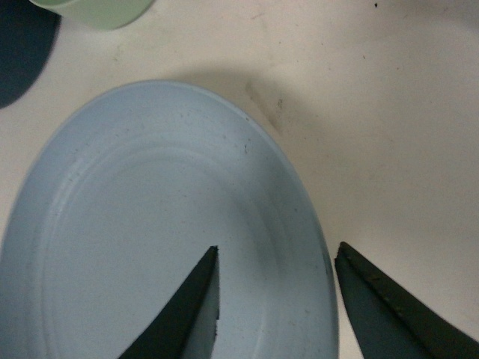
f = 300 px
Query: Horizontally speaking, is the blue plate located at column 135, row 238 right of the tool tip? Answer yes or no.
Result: No.
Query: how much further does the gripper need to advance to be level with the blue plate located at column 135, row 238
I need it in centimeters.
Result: 7.3 cm.
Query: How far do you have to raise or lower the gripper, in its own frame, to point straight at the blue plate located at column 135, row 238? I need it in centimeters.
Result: Down by 5.9 cm.
